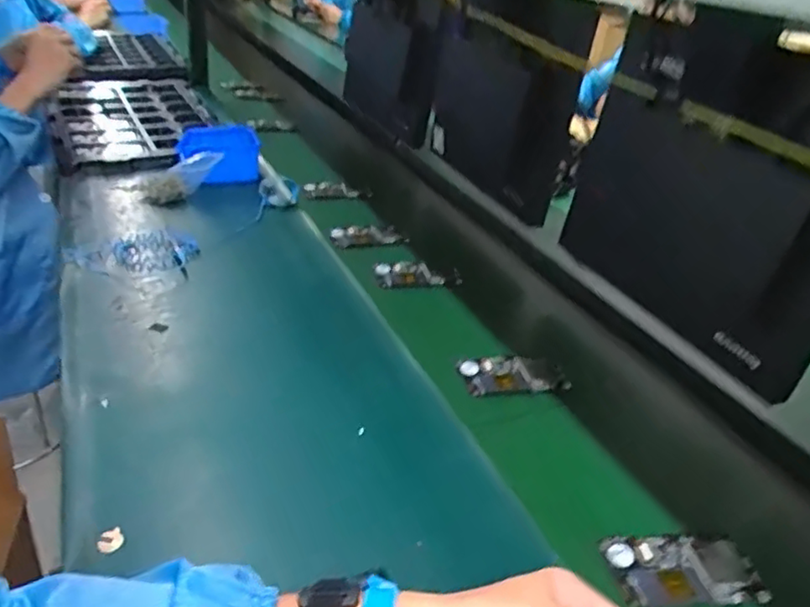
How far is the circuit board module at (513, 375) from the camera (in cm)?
71.3
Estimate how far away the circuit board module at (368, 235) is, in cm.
97.5
